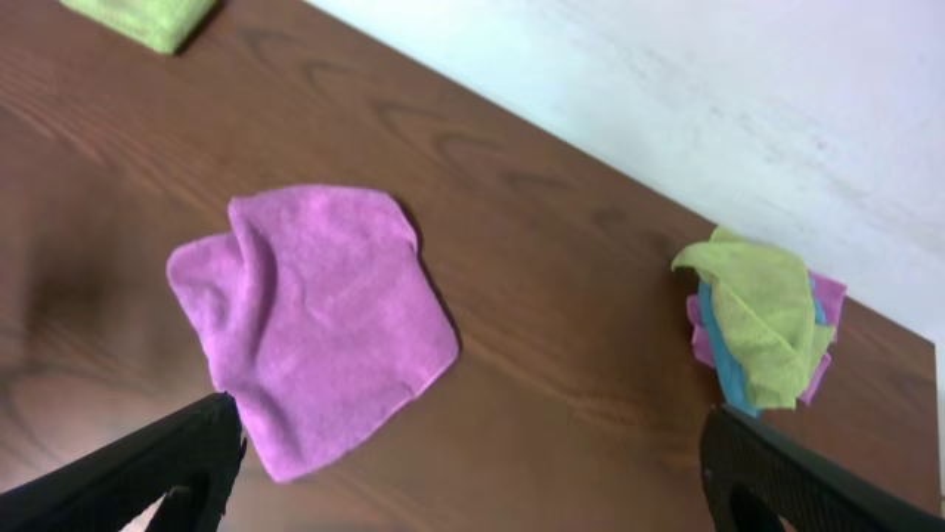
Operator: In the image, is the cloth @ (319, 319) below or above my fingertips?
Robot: above
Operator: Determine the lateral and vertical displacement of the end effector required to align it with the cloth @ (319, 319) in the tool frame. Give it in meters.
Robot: 0.162 metres to the left / 0.197 metres down
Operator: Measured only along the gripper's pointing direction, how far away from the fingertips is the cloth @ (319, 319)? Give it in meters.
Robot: approximately 0.370 metres
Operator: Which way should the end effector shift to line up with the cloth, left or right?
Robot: left
